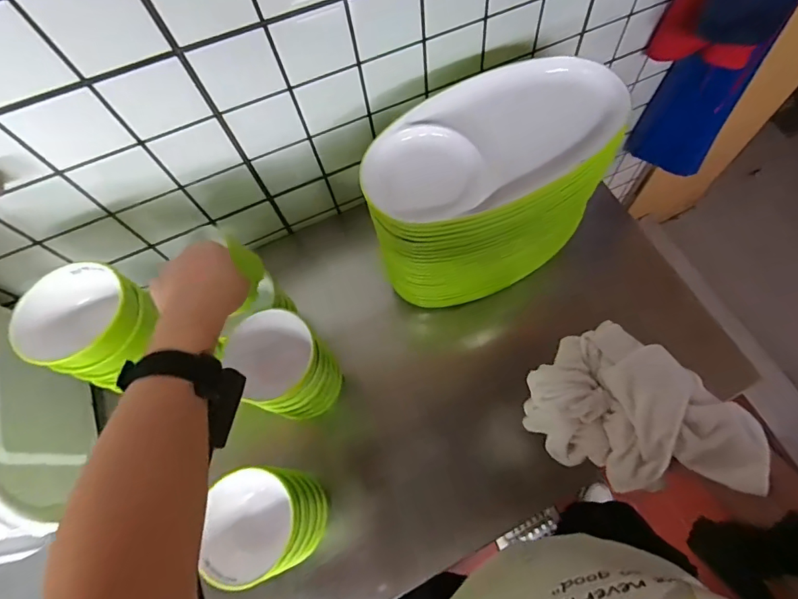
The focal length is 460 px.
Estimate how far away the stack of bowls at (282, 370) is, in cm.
61.2
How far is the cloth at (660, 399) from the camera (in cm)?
42.9
